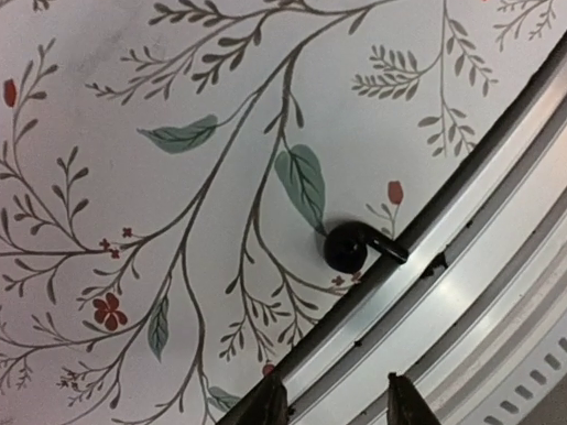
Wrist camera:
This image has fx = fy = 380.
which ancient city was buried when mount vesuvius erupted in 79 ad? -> pompeii was buried in that eruption, along with nearby towns like herculaneum.
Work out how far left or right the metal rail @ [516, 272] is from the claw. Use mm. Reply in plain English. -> Maybe 77 mm right.
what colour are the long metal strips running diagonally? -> silver
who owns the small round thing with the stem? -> i can't tell who owns it from a photo.
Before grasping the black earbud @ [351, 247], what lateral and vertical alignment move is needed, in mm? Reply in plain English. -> 4 mm right and 17 mm up, then it's aligned.
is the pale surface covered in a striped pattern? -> no, it's a leafy floral pattern
